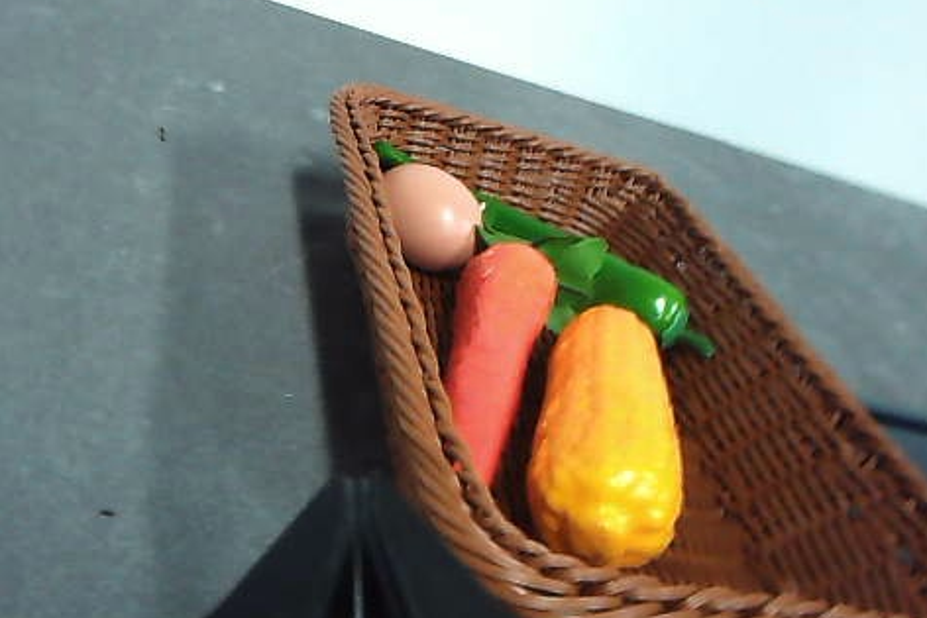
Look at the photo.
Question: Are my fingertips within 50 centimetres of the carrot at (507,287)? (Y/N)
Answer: Y

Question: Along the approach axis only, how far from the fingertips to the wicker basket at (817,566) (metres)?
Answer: About 0.15 metres

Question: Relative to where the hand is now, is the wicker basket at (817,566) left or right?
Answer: Right

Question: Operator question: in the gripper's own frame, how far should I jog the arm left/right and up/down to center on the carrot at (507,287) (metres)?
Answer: 0.06 metres right, 0.05 metres down

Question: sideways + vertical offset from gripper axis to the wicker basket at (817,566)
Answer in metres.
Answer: 0.16 metres right, 0.13 metres down

